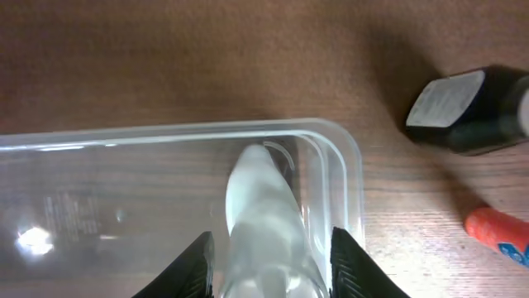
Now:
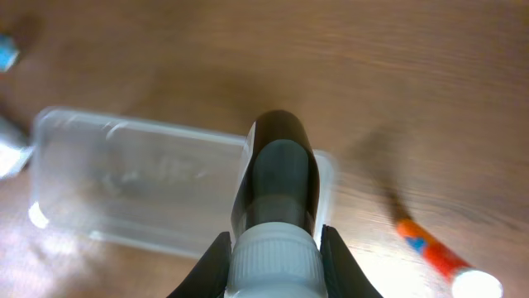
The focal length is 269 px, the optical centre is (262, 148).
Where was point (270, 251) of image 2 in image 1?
moved
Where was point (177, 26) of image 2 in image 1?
out of view
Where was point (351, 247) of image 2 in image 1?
[399, 274]
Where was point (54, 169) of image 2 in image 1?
out of view
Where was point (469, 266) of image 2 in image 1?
out of view
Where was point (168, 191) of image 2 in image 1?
[77, 257]
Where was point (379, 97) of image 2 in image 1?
[390, 15]
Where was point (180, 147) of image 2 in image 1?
[78, 179]
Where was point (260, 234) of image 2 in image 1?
moved
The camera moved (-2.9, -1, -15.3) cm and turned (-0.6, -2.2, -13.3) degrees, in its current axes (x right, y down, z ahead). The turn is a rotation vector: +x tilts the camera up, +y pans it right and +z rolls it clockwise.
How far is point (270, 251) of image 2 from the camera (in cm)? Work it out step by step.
Match in image 1: it moved, so can't triangulate
Depth by eye ≈ 7.5 cm
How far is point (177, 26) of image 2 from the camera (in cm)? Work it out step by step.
Match in image 1: out of view, so can't triangulate
Depth by eye ≈ 35.8 cm
